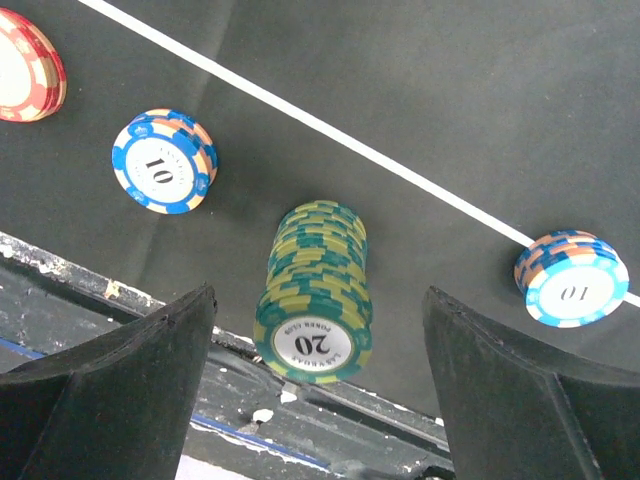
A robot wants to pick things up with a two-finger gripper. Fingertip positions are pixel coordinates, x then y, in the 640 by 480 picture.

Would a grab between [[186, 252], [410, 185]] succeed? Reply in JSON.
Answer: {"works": false, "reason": "slips"}

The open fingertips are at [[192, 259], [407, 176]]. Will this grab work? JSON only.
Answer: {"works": false, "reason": "slips"}

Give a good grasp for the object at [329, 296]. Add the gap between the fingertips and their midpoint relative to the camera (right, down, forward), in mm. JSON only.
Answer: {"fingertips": [[240, 273], [397, 297]], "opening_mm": 62, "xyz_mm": [-1, 16, 154]}

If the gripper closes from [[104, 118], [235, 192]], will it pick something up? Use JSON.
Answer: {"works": true}

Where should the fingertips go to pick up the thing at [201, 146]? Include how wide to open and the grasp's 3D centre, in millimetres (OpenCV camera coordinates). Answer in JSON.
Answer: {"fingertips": [[111, 99], [224, 211]], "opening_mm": 63, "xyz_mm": [-63, -36, 166]}

